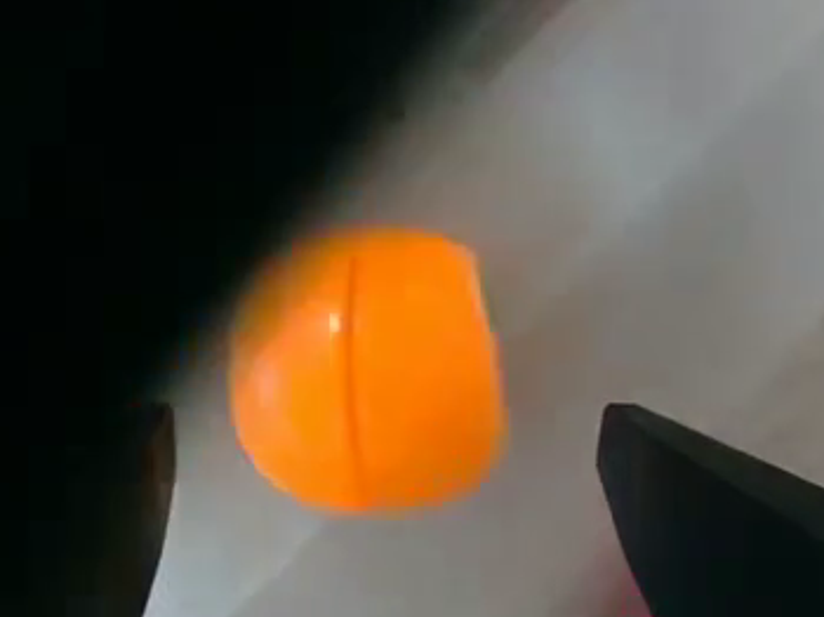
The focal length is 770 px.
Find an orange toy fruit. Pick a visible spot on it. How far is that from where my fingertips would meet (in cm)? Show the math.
Where the fingertips would meet: pixel (406, 446), depth ≈ 11.0 cm
Orange toy fruit: pixel (366, 373), depth ≈ 12.2 cm
Forward = object depth − fingertip depth = 12.2 − 11.0 = 1.2 cm
Right of the fingertips ≈ -0.5 cm
Down from the fingertips ≈ -0.9 cm
Distance = √(forward² + right² + down²) = √(1.2² + (-0.5)² + (-0.9)²) = 1.6 cm
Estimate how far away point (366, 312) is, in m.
0.123
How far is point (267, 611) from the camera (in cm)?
18.0
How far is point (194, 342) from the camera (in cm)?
17.1
